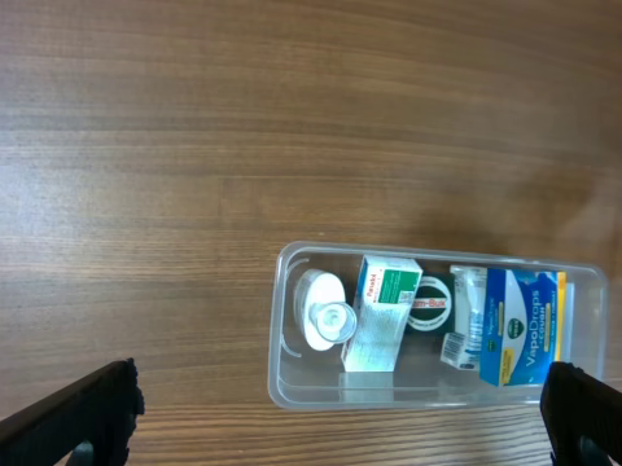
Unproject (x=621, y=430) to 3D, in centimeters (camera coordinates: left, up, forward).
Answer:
(-5.2, -3.3, 6.5)

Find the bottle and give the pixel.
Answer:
(325,321)

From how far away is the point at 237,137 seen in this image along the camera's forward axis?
0.43m

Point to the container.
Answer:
(316, 396)

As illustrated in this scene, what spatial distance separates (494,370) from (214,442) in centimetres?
27.8

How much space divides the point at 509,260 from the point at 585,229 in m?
0.21

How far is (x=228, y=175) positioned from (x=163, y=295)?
0.13 m

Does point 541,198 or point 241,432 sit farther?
point 541,198

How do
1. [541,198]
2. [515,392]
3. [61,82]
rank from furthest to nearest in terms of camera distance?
[541,198] → [515,392] → [61,82]

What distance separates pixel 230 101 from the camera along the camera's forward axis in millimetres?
425

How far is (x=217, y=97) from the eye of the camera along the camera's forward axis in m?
0.42

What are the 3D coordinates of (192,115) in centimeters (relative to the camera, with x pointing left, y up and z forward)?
(11.5, 11.4, 41.9)

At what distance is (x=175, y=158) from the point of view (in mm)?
416

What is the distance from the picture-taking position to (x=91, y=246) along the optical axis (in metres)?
0.40

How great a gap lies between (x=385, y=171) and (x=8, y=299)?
374 mm

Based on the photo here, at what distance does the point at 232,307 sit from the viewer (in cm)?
42.0

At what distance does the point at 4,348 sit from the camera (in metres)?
0.39

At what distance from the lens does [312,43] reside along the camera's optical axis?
1.447 ft
